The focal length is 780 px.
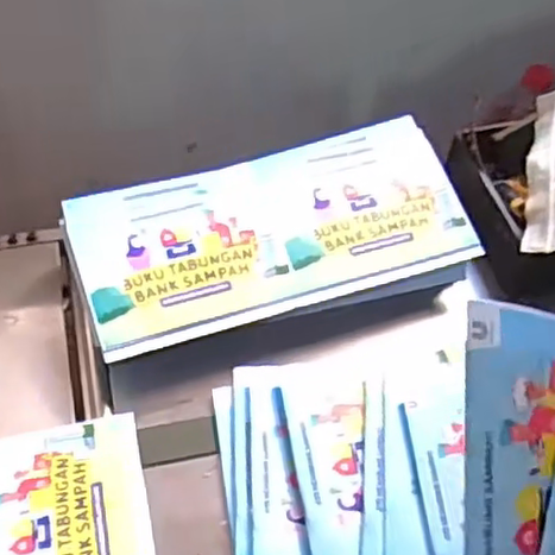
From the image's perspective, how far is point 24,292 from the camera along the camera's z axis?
2.122 ft

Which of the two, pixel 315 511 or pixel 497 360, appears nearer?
pixel 497 360

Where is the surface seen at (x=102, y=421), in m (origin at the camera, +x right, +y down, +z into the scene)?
(-0.129, 0.106, 0.561)

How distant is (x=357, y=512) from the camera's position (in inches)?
19.43

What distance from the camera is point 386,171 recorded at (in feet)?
2.163

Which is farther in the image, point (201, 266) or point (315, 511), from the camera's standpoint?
point (201, 266)

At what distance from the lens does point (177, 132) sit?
0.899 metres

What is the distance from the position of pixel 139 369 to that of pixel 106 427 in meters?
0.050

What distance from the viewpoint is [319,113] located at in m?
0.913

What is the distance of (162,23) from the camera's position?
0.841 meters

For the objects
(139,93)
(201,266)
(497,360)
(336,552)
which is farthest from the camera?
(139,93)

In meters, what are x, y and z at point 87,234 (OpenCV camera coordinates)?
(-0.147, -0.032, 0.602)

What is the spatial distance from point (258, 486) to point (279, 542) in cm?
4.3

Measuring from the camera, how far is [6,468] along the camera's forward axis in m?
0.535

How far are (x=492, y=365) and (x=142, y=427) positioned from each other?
342 mm

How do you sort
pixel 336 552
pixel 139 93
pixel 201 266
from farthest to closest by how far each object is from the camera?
pixel 139 93 > pixel 201 266 > pixel 336 552

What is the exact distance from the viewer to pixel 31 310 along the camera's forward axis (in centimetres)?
63.6

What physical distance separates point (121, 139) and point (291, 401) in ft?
1.516

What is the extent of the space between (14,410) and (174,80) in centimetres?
44.2

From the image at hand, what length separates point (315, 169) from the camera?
652 millimetres

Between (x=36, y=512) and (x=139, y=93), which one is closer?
(x=36, y=512)

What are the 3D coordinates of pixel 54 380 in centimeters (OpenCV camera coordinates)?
(-17.4, 8.1, 59.3)

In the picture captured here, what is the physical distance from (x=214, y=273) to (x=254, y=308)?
4.1cm
